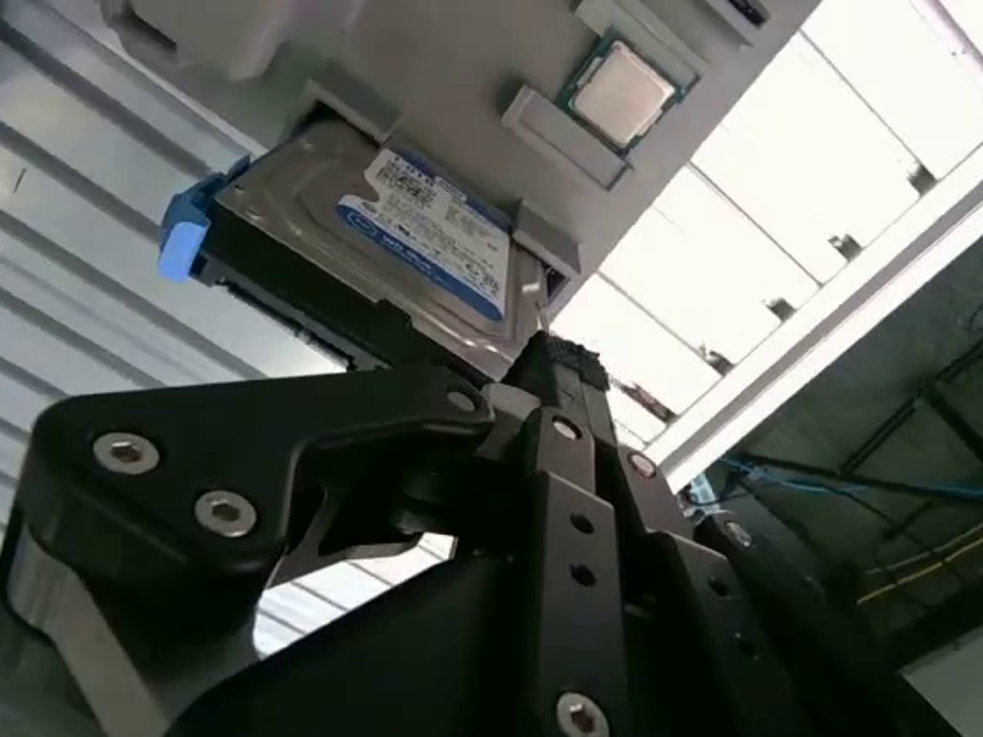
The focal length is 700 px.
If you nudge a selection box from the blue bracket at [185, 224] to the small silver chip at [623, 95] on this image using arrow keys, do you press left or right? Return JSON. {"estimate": "right"}
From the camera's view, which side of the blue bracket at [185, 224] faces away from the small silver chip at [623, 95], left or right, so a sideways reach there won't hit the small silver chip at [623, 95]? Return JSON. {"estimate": "left"}
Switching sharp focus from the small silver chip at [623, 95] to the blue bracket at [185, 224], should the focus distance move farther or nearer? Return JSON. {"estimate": "nearer"}
